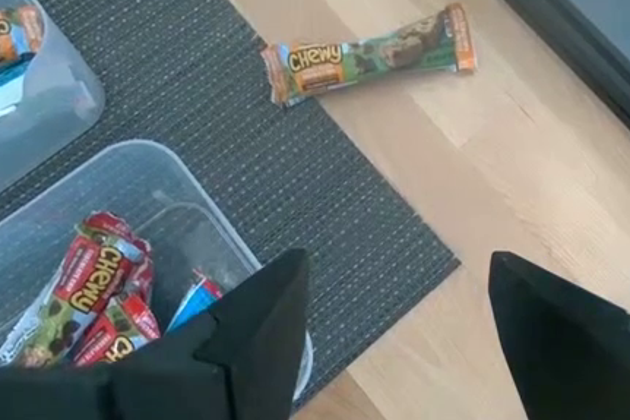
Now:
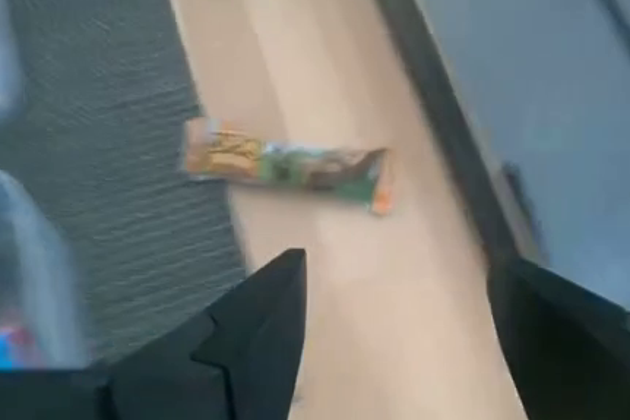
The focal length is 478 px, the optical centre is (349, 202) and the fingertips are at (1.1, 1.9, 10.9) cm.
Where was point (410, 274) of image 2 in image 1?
[516, 115]
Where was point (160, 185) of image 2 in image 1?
[259, 123]
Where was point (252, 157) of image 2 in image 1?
[335, 60]
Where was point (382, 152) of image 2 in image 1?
[448, 11]
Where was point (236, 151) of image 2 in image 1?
[317, 62]
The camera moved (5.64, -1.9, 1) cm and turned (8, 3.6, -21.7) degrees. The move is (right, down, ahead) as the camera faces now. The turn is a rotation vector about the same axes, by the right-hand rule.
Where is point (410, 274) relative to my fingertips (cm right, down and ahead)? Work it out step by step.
Same point in image 1: (516, 115)
Lens distortion: small
Corrected for the turn = (516, 115) rotated by (-8, -3.6, 21.7) degrees = (490, 242)
Disparity in x = 490 - 410 = 80 px
Pixels from centre = 490 - 349 = 141 px
Depth = (focal length * move right - pixels from centre * move ahead) / disparity = (478 * 5.64 - 141 * 1) / 80 = (2695.92 - 141) / 80 = 2554.92 / 80 = 31.9 cm
Right of the camera = (x - centre x) * depth / focal length = (410 - 349) * 31.9 / 478 = 4.1 cm
Down from the camera = (y - centre y) * depth / focal length = (274 - 202) * 31.9 / 478 = 4.8 cm
Offset = (right, down, depth) - fingertips = (4.1, 4.8, 31.9) - (1.1, 1.9, 10.9) = (3.0, 2.9, 21.0) cm
Is that point where the fingertips would close? no
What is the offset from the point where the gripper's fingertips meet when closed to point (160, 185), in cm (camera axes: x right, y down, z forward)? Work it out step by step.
Same point in image 1: (259, 123)
Lens distortion: small
Corrected for the turn = (259, 123) rotated by (-8, -3.6, 21.7) degrees = (253, 155)
Disparity in x = 253 - 160 = 93 px
Pixels from centre = 253 - 349 = -96 px
Depth = (focal length * move right - pixels from centre * move ahead) / disparity = (478 * 5.64 - (-96) * 1) / 93 = (2695.92 - (-96)) / 93 = 2791.92 / 93 = 30.0 cm
Right of the camera = (x - centre x) * depth / focal length = (160 - 349) * 30.0 / 478 = -11.9 cm
Down from the camera = (y - centre y) * depth / focal length = (185 - 202) * 30.0 / 478 = -1.1 cm
Offset = (right, down, depth) - fingertips = (-11.9, -1.1, 30.0) - (1.1, 1.9, 10.9) = (-13.0, -3.0, 19.1) cm
Is that point where the fingertips would close? no
